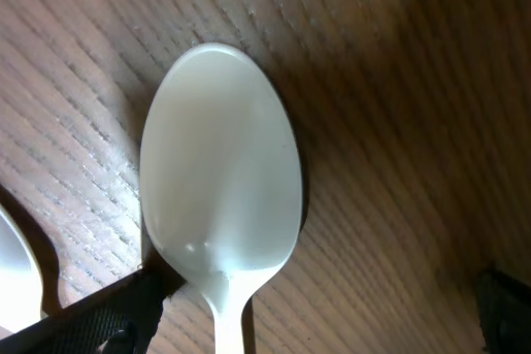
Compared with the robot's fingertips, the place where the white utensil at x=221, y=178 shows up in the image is higher.
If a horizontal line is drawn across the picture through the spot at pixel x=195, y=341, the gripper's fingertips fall above it.
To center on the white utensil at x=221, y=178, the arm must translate left.
